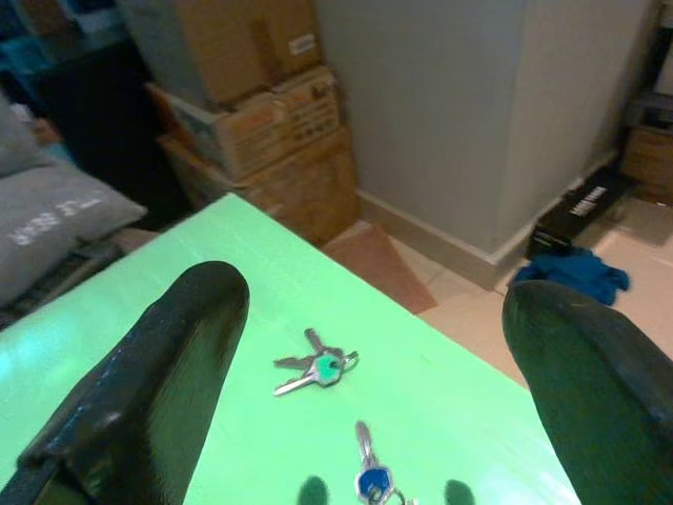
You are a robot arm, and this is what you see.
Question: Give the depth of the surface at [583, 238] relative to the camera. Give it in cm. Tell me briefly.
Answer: The distance from the camera to the surface at [583, 238] is 96.1 cm.

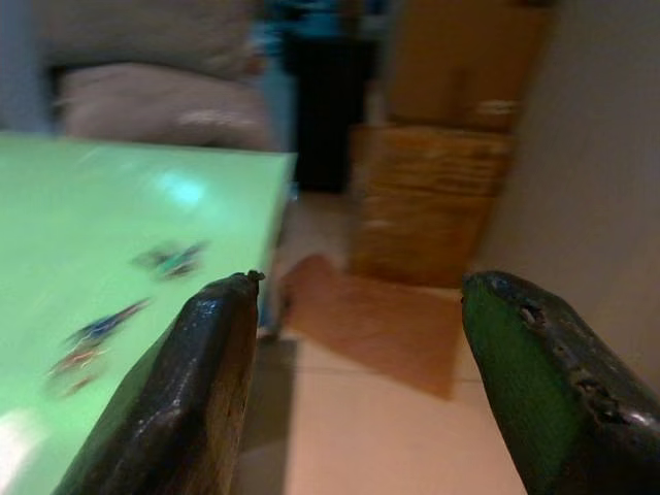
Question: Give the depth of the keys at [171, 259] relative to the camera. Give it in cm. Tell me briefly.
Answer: The distance from the camera to the keys at [171, 259] is 38.7 cm.

